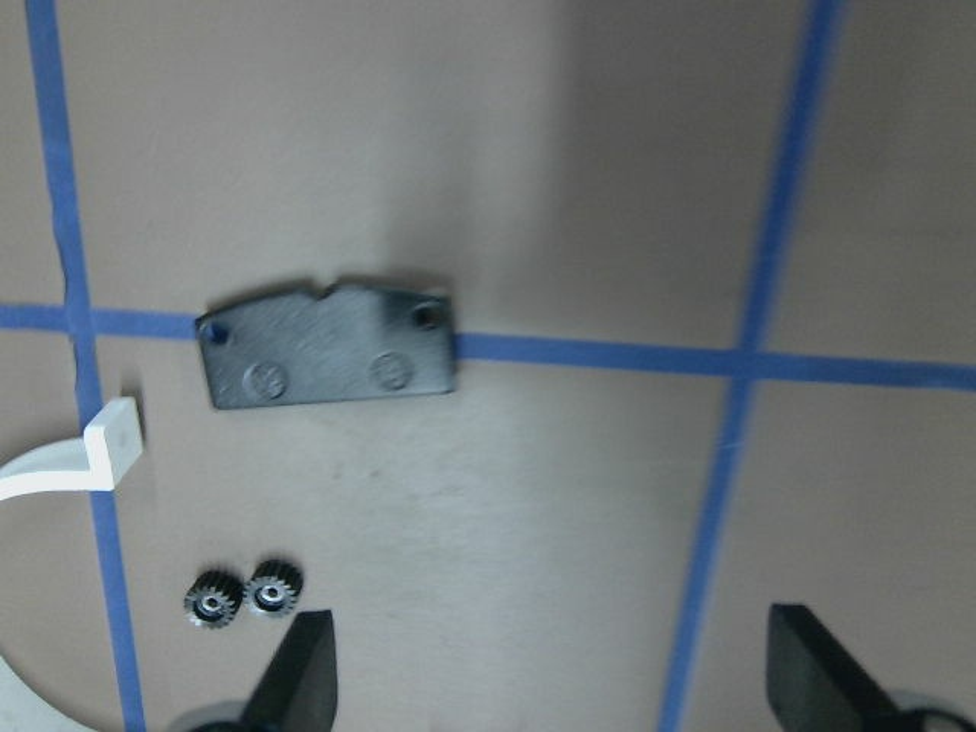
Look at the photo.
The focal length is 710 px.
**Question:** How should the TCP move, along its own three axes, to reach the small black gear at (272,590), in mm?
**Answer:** 105 mm left, 49 mm down, 127 mm forward

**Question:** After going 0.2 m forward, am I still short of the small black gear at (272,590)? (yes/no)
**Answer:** no

